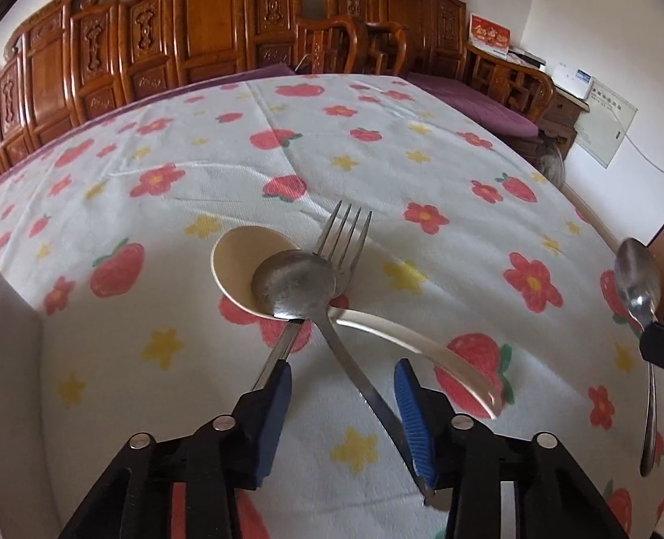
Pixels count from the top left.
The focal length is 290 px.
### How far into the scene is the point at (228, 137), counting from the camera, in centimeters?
28.4cm

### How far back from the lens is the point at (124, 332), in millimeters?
138mm

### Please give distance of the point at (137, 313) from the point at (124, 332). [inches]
0.6in

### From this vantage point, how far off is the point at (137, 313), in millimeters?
146mm

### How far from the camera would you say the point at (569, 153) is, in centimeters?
115.4cm

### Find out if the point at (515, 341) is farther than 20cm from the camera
no

